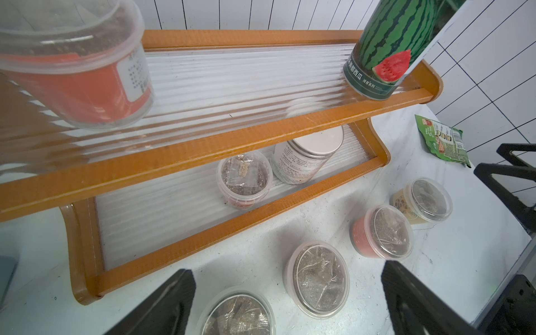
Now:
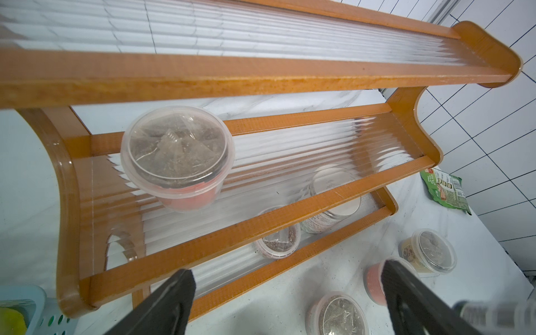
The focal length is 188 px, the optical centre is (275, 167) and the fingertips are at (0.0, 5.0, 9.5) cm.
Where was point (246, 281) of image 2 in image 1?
[213, 233]
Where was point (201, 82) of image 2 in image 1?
out of view
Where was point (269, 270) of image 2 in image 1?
[240, 222]
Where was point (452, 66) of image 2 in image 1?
out of view
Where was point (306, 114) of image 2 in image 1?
[275, 32]
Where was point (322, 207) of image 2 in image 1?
[288, 132]
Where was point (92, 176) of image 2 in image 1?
out of view
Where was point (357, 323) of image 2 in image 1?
[337, 272]
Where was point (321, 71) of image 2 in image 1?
out of view
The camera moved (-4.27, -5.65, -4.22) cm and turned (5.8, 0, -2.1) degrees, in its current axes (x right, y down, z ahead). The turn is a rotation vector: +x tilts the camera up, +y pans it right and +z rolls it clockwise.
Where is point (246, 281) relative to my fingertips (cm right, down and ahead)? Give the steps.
In image 1: (213, 233)
Lens distortion: small
Without the rotation = (213, 233) rotated by (-5.8, 0, 2.1) degrees = (208, 253)
Shift in x = 208 - 246 = -38 px
Pixels from centre = 208 - 275 = -67 px
Depth = (focal length * move right - pixels from centre * move ahead) / shift = (188 * (-4.27) - (-67) * (-4.22)) / (-38) = (-802.76 - 282.74) / (-38) = -1085.5 / (-38) = 28.6 cm
Right of the camera: about -4.4 cm
Down from the camera: about 16.2 cm
Offset = (right, down, depth) - fingertips = (-4.4, 16.2, 28.6) - (0.0, 5.0, 9.5) = (-4.4, 11.2, 19.1) cm
Between the fingers? no
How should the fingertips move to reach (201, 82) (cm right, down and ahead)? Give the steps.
In image 1: out of view, so can't triangulate
Estimated depth: about 7.7 cm
Right of the camera: about -3.0 cm
Down from the camera: about -3.3 cm
Offset = (right, down, depth) - fingertips = (-3.0, -3.3, 7.7) - (0.0, 5.0, 9.5) = (-3.0, -8.3, -1.8) cm
Between the fingers? no
